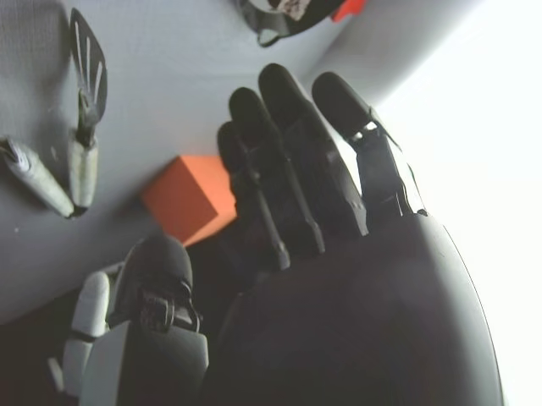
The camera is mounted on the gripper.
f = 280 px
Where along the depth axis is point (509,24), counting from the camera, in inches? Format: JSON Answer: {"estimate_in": 11.9}
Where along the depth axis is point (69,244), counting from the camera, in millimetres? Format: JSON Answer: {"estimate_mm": 428}
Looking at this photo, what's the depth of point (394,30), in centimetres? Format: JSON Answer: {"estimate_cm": 34.6}
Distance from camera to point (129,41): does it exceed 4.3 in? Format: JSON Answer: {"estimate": true}
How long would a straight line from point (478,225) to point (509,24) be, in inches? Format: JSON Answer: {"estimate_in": 10.8}
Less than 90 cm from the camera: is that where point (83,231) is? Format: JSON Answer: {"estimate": true}
